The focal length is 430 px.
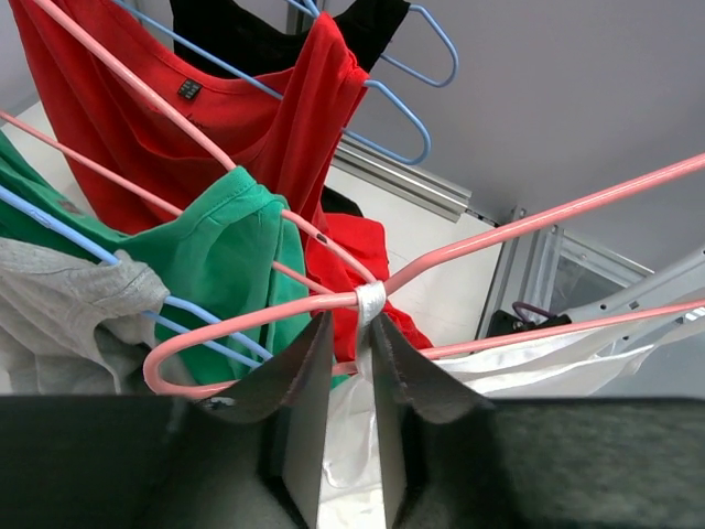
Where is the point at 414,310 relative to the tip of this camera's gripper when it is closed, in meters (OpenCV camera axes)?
(0.082, 0.035, 0.432)

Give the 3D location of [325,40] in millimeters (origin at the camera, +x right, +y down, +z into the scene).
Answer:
(-16, -126, 235)

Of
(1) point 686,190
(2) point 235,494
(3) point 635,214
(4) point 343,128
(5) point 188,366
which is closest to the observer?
(2) point 235,494

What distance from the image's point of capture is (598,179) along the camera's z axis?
615 mm

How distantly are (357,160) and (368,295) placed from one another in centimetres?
55.3

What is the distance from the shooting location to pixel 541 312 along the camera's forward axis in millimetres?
561

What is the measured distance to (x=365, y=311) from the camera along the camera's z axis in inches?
5.24

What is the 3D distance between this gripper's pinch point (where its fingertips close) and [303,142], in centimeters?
17.8

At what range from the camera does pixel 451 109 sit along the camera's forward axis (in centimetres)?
60.6

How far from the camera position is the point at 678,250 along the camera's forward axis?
66.1 centimetres

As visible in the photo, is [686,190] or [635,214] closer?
[686,190]

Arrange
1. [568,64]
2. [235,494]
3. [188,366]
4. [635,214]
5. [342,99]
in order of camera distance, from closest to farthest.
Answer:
[235,494] < [342,99] < [188,366] < [568,64] < [635,214]

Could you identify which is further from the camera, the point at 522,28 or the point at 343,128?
the point at 522,28

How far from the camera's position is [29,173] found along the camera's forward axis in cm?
31.1

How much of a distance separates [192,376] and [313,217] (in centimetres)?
18.9

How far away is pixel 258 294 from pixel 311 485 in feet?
0.54

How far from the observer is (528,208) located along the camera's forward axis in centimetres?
70.5

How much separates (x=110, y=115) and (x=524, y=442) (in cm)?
45.3

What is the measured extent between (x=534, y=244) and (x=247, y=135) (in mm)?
518

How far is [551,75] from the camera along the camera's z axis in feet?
1.72

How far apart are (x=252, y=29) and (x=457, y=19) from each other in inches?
10.20

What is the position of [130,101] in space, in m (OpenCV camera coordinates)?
(-0.192, -0.145, 0.366)

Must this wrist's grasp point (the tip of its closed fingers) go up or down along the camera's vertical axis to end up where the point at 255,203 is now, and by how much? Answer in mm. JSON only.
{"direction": "up", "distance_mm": 46}

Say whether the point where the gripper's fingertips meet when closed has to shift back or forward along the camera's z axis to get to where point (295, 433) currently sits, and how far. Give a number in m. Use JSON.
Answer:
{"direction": "back", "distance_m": 0.078}

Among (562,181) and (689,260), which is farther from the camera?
(562,181)

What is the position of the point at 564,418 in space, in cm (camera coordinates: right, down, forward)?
(1.6, 1.1, 3.3)

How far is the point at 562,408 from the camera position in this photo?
3.4cm
